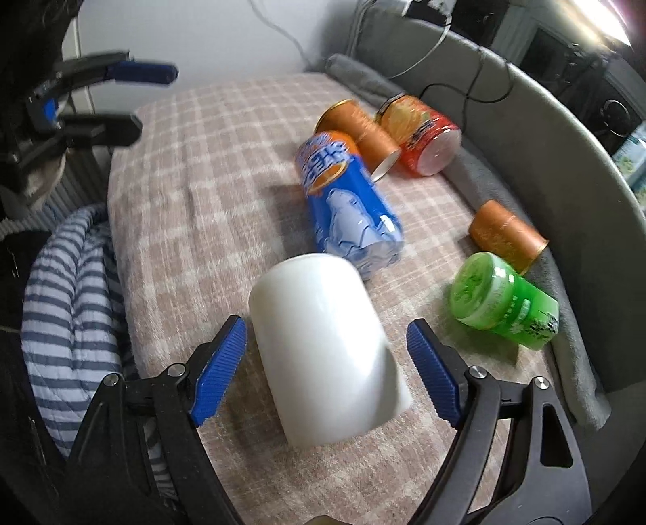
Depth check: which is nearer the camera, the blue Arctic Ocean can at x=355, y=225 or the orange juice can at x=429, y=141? blue Arctic Ocean can
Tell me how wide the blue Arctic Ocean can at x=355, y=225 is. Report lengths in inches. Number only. 2.1
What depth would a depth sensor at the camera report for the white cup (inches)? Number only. 3.8
